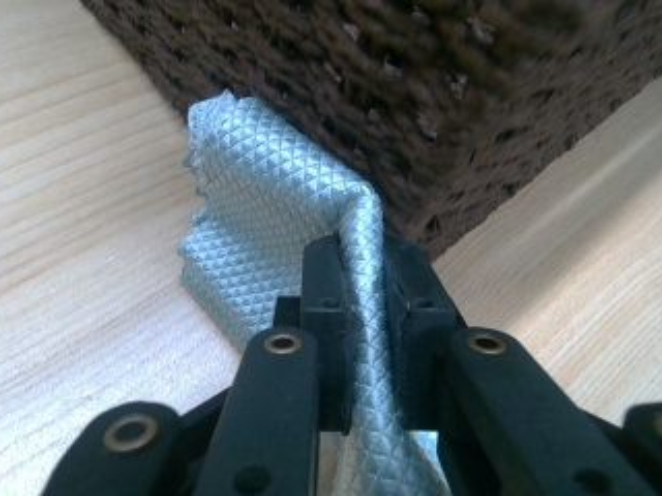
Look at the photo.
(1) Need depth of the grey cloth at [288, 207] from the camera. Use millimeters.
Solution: 104 mm, roughly.
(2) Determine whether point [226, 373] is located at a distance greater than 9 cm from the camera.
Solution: Yes
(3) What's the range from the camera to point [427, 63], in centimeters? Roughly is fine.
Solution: I'd estimate 8 cm.
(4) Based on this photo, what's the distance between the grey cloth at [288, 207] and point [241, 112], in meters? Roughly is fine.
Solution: Around 0.03 m.
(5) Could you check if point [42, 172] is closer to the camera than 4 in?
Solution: No
